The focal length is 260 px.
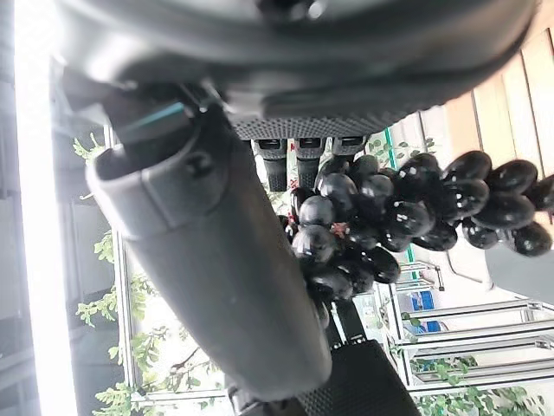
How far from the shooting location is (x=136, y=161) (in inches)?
2.07

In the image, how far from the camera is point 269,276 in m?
0.07

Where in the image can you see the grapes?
[389, 208]

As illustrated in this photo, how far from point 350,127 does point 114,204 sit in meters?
0.07

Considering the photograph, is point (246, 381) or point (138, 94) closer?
point (138, 94)

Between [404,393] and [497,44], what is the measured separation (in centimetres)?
21.6

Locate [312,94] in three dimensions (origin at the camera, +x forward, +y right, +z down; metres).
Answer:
(0.051, 0.008, -0.024)

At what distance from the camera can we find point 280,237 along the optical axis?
7.3 centimetres

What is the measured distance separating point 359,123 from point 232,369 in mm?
81

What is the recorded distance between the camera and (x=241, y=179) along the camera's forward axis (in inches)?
2.37

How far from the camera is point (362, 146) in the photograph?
0.12 meters

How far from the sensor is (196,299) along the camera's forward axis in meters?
0.07

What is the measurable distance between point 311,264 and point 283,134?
0.181ft

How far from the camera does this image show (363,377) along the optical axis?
0.20 meters

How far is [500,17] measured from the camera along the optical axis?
1.63 inches

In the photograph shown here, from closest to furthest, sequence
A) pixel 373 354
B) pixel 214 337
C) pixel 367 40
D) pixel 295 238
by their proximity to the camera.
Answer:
pixel 367 40 < pixel 214 337 < pixel 295 238 < pixel 373 354

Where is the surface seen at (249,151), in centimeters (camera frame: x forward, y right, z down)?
(6.6, -0.6, -1.7)

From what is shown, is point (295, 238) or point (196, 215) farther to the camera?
point (295, 238)
